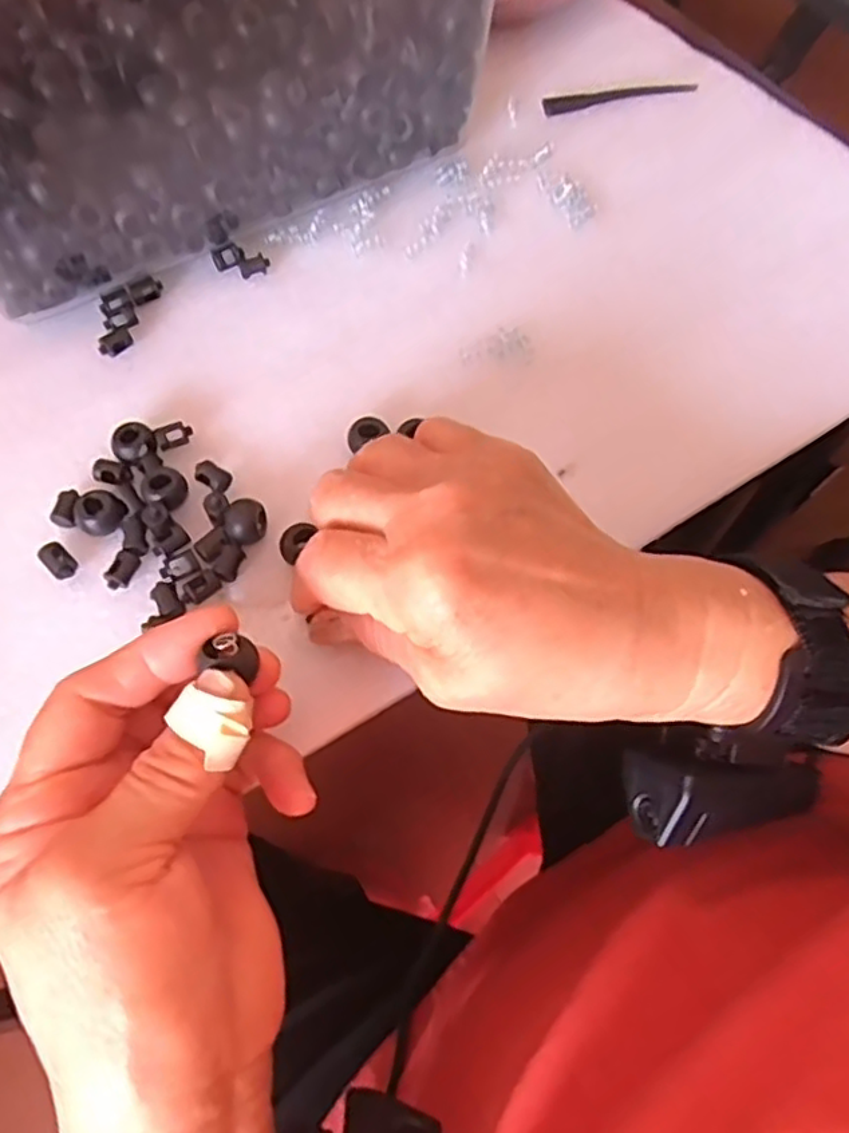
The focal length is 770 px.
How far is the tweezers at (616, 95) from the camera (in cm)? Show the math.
Edges: (543, 110), (697, 85)
Actual span parallel to the image plane ≈ 8.9 cm
Span in the image = √((697 - 543)² + (110 - 85)²) = 156 px
Depth = focal length × actual span / span in the image = 770 × 8.9 / 156 = 43.9 cm
